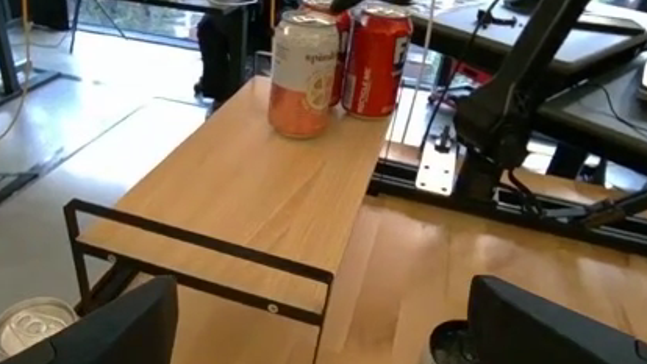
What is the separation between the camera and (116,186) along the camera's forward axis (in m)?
2.134

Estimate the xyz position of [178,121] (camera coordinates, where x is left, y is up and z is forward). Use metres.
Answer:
(0.799, 0.334, 2.733)

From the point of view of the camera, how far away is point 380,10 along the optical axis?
0.561 metres

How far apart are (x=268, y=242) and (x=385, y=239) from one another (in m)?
0.296

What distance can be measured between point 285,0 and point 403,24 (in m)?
1.935

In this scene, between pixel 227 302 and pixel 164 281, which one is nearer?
pixel 164 281

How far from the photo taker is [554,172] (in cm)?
99.7

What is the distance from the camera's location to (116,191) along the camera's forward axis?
210.1cm

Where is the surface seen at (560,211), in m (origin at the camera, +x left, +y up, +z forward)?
(-0.325, -0.042, 0.735)

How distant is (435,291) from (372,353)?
130mm

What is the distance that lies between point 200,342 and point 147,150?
209.7 centimetres

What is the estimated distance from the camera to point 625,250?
2.335 ft

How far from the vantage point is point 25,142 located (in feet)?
7.699

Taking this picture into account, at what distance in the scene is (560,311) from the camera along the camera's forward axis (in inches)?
3.49

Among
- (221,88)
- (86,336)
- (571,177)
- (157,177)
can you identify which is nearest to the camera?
(86,336)

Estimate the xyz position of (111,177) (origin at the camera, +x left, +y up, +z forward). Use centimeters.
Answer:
(95.3, 2.2, 218.9)

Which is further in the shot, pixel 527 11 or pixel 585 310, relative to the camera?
pixel 527 11

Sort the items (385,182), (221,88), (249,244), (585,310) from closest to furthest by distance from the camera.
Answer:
1. (249,244)
2. (585,310)
3. (385,182)
4. (221,88)

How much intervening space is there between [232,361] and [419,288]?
9.46 inches

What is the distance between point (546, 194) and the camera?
0.804m

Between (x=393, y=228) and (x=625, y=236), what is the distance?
313 millimetres

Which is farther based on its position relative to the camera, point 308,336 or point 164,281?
point 308,336

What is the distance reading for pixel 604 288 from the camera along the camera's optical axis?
25.23 inches
